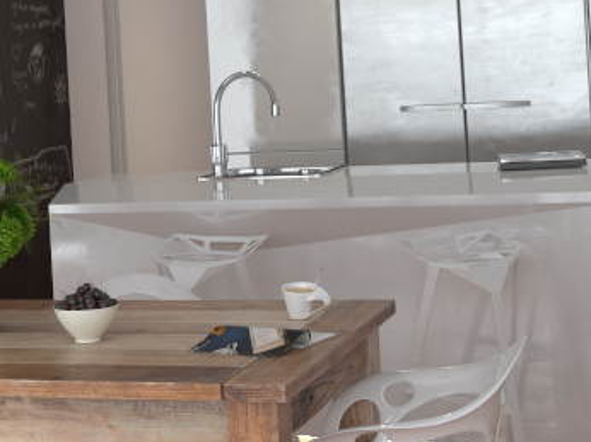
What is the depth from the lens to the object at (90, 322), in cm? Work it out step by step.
Opposite edges: (55, 312), (118, 309)
Physical size across the line of sight ≈ 14.1 cm
Size in pixels = √((118 - 55)² + (312 - 309)²) = 63 px
Focal length ≈ 1510 px
Distance = focal length · physical size / size in pixels = 1510 · 14.1 / 63 = 338.0 cm
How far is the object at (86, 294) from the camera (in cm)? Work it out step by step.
Opposite edges: (54, 304), (117, 299)
Physical size across the line of sight ≈ 14.1 cm
Size in pixels = √((117 - 54)² + (304 - 299)²) = 63 px
Distance = focal length · physical size / size in pixels = 1510 · 14.1 / 63 = 338.0 cm
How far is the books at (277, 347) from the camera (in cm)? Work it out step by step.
Opposite edges: (190, 350), (327, 334)
Physical size across the line of sight ≈ 29.4 cm
Size in pixels = √((327 - 190)² + (350 - 334)²) = 138 px
Distance = focal length · physical size / size in pixels = 1510 · 29.4 / 138 = 321.7 cm
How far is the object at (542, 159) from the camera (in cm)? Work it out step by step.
Opposite edges: (497, 162), (587, 158)
Physical size across the line of sight ≈ 32.5 cm
Size in pixels = √((587 - 497)² + (162 - 158)²) = 90 px
Distance = focal length · physical size / size in pixels = 1510 · 32.5 / 90 = 545.3 cm
